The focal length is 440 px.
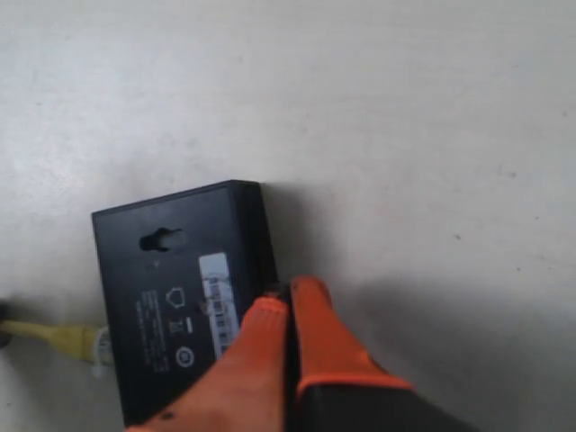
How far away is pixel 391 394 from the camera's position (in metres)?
0.068

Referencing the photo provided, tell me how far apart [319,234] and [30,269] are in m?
0.119

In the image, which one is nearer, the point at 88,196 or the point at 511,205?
the point at 511,205

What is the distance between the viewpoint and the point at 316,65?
5.58 inches

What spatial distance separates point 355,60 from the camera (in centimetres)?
13.8

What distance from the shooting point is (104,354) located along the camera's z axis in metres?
0.157

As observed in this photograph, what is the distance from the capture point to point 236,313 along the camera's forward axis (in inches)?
4.77

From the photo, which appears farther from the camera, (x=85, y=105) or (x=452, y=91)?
(x=85, y=105)

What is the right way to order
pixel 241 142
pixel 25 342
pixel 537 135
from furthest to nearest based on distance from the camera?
pixel 25 342 > pixel 241 142 > pixel 537 135

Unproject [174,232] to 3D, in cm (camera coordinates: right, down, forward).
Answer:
(-3.2, 1.0, 12.7)

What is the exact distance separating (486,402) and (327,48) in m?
0.115

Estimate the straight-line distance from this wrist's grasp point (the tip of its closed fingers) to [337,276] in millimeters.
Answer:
26

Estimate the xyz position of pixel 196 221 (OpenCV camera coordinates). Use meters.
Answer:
(-0.026, 0.007, 0.125)

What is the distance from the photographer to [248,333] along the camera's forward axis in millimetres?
89

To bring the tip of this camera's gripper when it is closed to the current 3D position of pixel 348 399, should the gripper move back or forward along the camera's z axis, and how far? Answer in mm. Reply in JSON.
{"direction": "back", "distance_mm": 53}

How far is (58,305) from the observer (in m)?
0.173

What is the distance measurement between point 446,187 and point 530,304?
0.127 ft

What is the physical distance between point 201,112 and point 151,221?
46 mm

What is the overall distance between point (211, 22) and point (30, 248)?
0.372 feet

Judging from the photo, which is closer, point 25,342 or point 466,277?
point 466,277

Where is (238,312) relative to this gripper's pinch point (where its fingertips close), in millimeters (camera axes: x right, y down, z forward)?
(-15, -2, 1)

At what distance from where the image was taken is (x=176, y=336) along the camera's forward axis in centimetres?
12.7

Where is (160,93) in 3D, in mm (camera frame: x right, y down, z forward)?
(-45, -38, 159)

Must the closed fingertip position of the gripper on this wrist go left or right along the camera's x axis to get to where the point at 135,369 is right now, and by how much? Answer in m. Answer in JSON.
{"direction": "left", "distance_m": 0.046}

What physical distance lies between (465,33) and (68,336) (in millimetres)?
167

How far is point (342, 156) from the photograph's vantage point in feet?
0.456

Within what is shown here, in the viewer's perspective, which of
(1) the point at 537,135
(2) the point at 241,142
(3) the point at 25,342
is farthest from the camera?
(3) the point at 25,342
